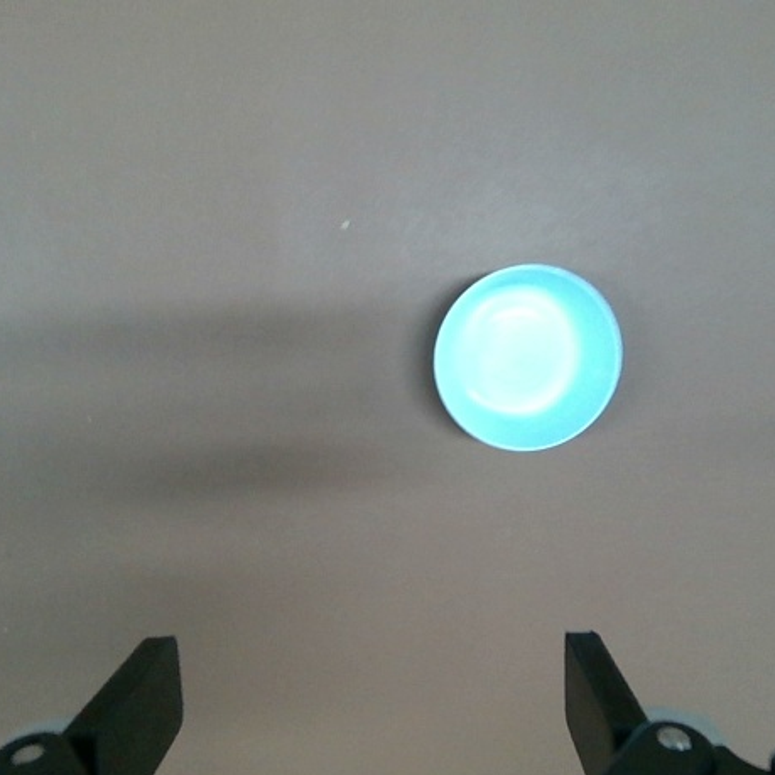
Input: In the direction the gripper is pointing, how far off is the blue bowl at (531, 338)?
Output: 29.4 cm
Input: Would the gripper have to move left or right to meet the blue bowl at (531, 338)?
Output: Right
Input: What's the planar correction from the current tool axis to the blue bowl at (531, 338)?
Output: Right by 9.2 cm and up by 7.4 cm
